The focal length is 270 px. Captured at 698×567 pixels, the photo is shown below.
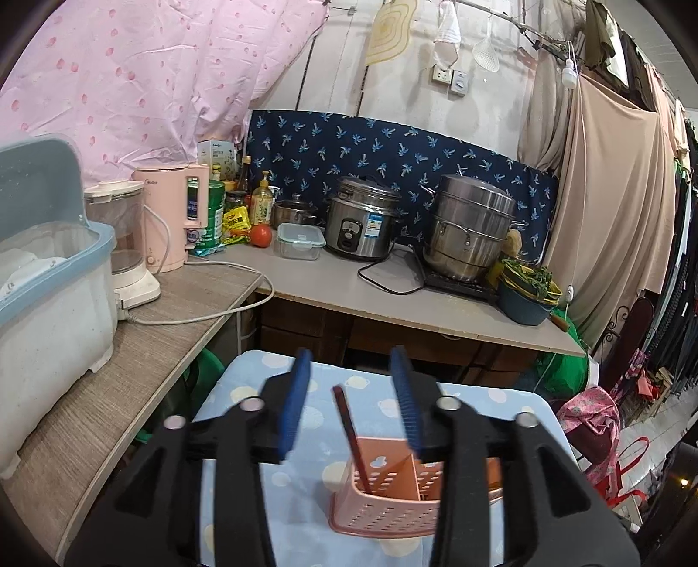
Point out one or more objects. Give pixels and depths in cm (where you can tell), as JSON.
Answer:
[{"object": "counter", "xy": [349, 284], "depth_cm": 73.6}, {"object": "steel steamer pot", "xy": [471, 231], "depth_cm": 73.7}, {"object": "pink kettle", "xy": [170, 218]}, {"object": "rice cooker", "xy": [362, 227], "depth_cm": 84.8}, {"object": "basket", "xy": [384, 510], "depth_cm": 16.4}, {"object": "dish-drainer box", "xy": [48, 284]}]

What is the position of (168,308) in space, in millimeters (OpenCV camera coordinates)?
(-336, 47, 415)

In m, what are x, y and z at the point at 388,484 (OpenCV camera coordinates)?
(0.043, 0.226, 0.237)

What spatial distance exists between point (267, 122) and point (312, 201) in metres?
0.43

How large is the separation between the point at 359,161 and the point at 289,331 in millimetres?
727

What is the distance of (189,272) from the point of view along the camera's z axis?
54.5cm

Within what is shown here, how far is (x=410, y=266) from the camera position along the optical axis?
975 mm

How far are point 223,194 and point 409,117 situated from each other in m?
0.87

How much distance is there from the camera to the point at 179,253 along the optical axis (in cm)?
54.8

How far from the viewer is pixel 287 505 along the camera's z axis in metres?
0.23

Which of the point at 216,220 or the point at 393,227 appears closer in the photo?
the point at 216,220

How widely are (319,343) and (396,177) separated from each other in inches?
28.41

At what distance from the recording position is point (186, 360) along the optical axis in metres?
0.33

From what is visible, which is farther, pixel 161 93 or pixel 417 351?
pixel 417 351

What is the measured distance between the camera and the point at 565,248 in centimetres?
89.6

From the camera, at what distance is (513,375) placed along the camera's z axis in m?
0.83

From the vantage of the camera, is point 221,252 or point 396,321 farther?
point 221,252

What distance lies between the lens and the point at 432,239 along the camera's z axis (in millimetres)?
844
